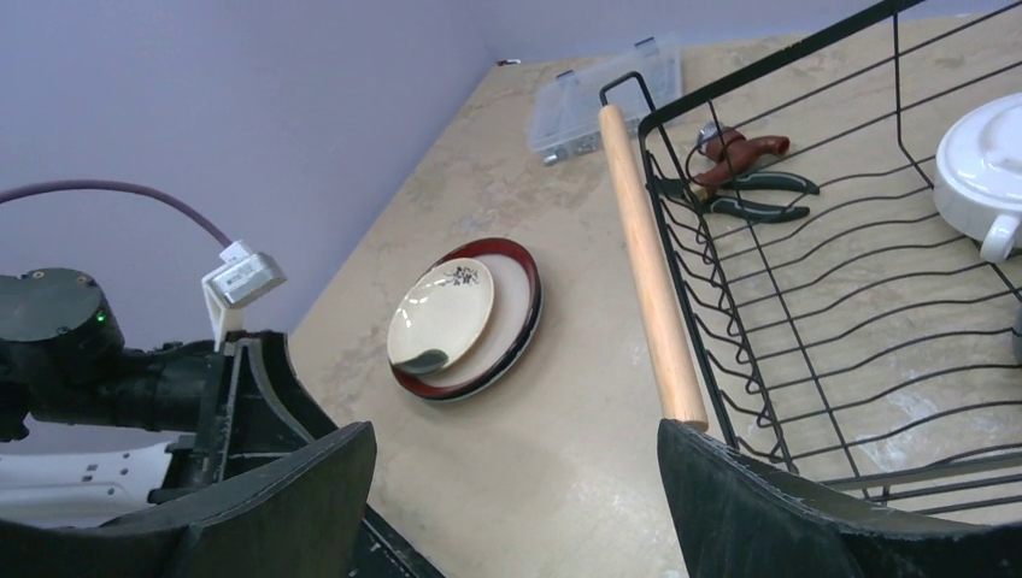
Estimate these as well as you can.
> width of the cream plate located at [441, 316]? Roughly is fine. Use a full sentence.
From the image, the width of the cream plate located at [441, 316] is estimated at 153 mm.
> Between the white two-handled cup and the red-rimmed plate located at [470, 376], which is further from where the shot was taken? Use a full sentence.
Looking at the red-rimmed plate located at [470, 376] and the white two-handled cup, the one further back is the red-rimmed plate.
